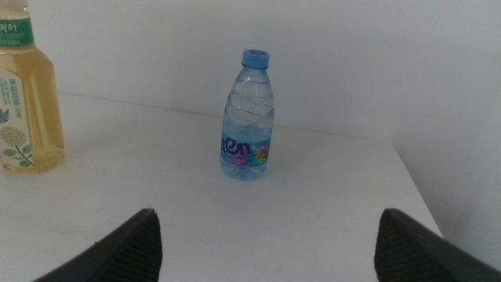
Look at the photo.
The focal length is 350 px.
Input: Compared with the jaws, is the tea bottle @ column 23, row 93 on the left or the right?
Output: left
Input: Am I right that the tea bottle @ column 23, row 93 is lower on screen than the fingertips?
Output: no
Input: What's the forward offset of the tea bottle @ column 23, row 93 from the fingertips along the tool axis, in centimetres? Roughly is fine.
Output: 27
